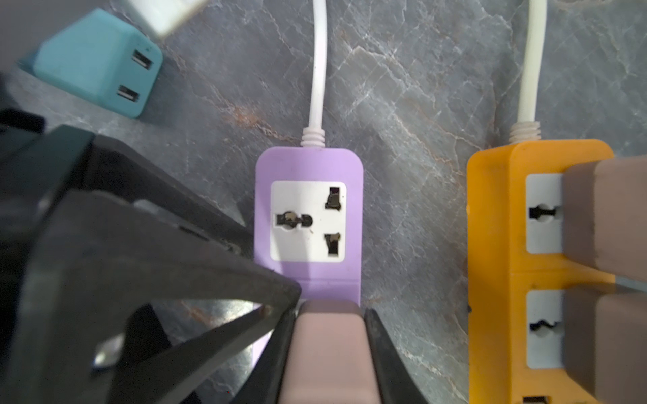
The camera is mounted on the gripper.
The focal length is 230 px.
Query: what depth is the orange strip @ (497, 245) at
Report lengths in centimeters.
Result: 11.1 cm
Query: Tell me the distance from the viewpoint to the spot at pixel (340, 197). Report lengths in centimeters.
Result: 10.3 cm
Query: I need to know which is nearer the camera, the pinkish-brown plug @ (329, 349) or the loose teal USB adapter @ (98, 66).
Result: the pinkish-brown plug
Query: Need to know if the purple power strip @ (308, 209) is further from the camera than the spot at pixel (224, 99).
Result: no
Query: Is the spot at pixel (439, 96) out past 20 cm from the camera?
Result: no
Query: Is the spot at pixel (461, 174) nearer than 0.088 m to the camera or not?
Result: no
